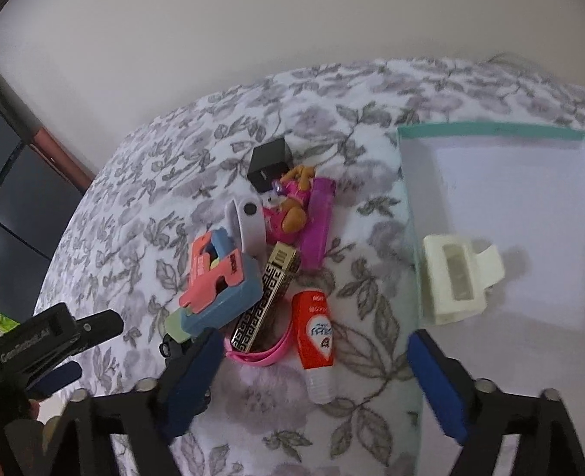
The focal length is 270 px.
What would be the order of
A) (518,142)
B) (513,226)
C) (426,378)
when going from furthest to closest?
(518,142) > (513,226) > (426,378)

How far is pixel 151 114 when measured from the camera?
675 mm

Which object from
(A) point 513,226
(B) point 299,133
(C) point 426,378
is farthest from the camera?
(B) point 299,133

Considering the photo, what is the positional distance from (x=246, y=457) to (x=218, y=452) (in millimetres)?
26

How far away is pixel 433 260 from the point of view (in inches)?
5.59

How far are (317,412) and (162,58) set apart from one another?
2.448 ft

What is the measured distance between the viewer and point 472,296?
12.8 centimetres

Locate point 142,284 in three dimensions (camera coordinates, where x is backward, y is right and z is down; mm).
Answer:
(-283, -184, 53)

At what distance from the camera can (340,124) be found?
29.0 cm

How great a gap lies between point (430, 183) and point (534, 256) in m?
0.108

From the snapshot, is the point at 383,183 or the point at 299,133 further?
the point at 299,133

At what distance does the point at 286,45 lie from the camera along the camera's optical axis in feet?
1.363

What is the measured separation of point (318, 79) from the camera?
1.245 feet

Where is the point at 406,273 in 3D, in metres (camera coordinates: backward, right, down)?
(-0.177, 0.082, 0.024)

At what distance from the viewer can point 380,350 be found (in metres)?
0.157

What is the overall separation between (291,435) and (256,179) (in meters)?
0.228

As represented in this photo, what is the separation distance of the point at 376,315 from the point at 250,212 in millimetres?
117

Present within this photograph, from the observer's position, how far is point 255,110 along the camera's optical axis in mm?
393

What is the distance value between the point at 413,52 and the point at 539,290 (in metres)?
0.422

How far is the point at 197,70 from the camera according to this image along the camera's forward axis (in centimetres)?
51.1

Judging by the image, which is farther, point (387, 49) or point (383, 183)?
point (387, 49)

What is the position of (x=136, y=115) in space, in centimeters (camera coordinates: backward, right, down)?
(-69.2, -51.4, -40.5)

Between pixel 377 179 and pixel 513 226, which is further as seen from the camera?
pixel 377 179
